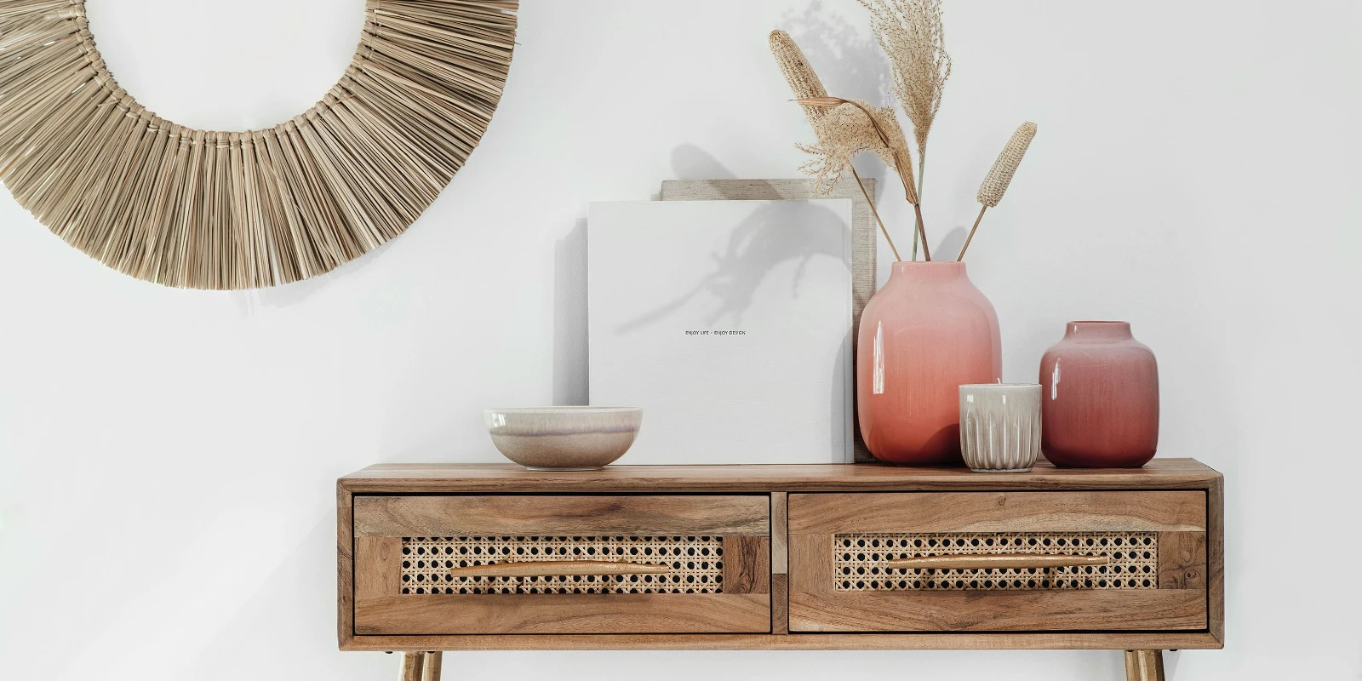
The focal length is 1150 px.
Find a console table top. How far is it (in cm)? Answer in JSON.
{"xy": [760, 478], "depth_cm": 122.8}
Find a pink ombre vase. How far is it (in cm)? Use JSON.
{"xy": [924, 363], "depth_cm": 130.9}
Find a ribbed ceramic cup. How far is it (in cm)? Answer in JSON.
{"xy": [1000, 426], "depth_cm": 123.7}
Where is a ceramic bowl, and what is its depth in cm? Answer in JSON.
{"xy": [564, 435], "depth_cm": 126.9}
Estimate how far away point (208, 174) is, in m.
1.424
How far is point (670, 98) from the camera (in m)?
1.463
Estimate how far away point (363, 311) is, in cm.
146.2
